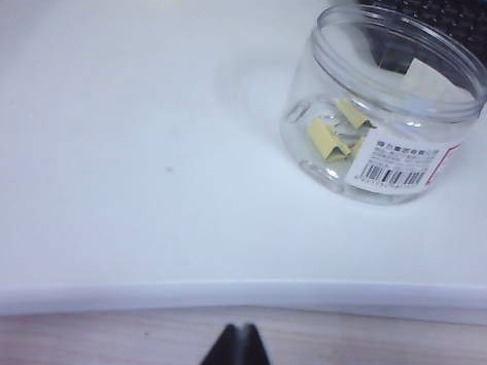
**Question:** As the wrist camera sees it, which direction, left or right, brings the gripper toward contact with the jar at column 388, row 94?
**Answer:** Right.

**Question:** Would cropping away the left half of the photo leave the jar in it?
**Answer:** Yes.

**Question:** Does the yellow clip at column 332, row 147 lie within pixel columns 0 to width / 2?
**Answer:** No.

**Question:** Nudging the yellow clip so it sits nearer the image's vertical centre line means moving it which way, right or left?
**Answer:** Left.

